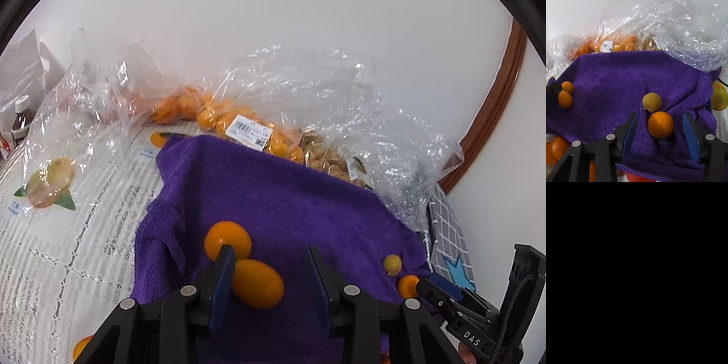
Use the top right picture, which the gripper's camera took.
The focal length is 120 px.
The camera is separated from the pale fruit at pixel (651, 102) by 16.0 cm.
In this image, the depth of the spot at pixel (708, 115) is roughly 11.4 cm.
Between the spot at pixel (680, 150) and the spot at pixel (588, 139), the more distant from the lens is the spot at pixel (588, 139).
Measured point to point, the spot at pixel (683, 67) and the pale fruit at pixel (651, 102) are 9.1 cm apart.
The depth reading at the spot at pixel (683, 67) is 19.4 cm.
